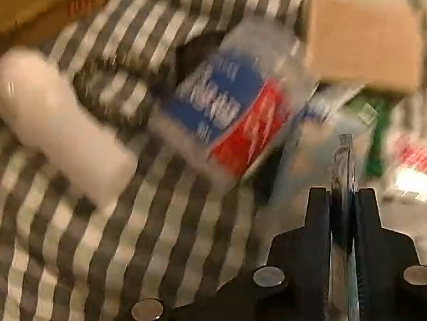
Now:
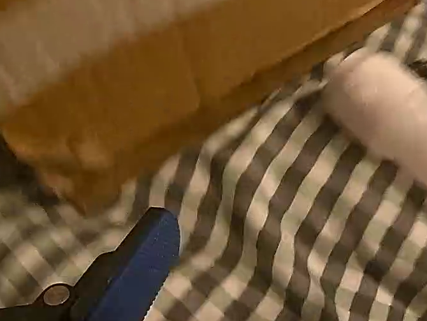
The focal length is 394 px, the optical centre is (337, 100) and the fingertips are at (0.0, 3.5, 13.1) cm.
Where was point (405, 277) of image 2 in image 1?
[53, 259]
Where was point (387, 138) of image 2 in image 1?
[27, 130]
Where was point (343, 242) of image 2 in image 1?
[6, 227]
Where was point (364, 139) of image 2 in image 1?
[17, 134]
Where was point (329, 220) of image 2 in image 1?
out of view
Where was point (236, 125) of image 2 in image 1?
out of view
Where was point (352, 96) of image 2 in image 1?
[1, 94]
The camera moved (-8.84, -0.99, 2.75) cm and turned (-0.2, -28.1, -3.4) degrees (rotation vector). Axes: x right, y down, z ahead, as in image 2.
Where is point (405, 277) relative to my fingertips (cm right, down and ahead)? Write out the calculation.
Match in image 1: (53, 259)
Lens distortion: too large to triangulate
Depth: about 16.5 cm
Right of the camera: about 3.1 cm
Down from the camera: about 8.1 cm
From the fingertips = (right, down, depth) - fingertips = (3.1, 8.1, 16.5) - (0.0, 3.5, 13.1) = (3.1, 4.6, 3.4) cm
Between the fingers? no
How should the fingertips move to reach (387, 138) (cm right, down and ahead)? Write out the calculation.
Match in image 1: (27, 130)
Lens distortion: too large to triangulate
Depth: about 17.8 cm
Right of the camera = (x - centre x) * depth / focal length = (387 - 337) * 17.8 / 394 = 2.3 cm
Down from the camera = (y - centre y) * depth / focal length = (138 - 100) * 17.8 / 394 = 1.7 cm
From the fingertips = (right, down, depth) - fingertips = (2.3, 1.7, 17.8) - (0.0, 3.5, 13.1) = (2.3, -1.8, 4.7) cm
Between the fingers? no
